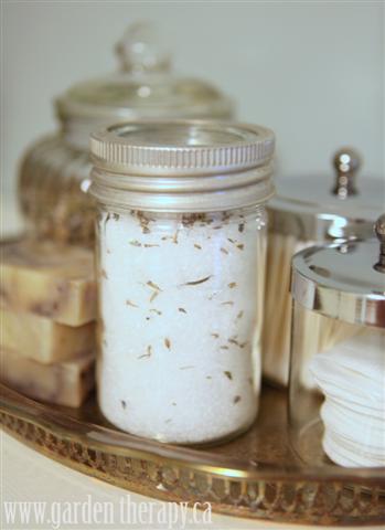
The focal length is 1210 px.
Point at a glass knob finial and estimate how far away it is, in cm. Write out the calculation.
Position in the image: (142, 50)
Edges: (125, 32), (163, 71)
Apparent size = √((163 − 125)² + (71 − 32)²) = 54 px
True size ≈ 2.9 cm
Distance = focal length × true size ÷ apparent size = 1210 × 2.9 ÷ 54 = 65.0 cm
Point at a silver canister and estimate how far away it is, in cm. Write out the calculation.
Position in the image: (305, 230)
Edges: (265, 375), (351, 150)
Apparent size = √((351 − 265)² + (375 − 150)²) = 241 px
True size ≈ 11.1 cm
Distance = focal length × true size ÷ apparent size = 1210 × 11.1 ÷ 241 = 55.7 cm
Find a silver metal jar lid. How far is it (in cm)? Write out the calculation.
Position in the image: (181, 165)
Edges: (95, 165), (269, 165)
Apparent size = 269 − 95 = 174 px
True size ≈ 7.0 cm
Distance = focal length × true size ÷ apparent size = 1210 × 7.0 ÷ 174 = 48.7 cm
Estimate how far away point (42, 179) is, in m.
0.646
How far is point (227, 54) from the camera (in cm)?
71.4
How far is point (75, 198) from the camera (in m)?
0.624
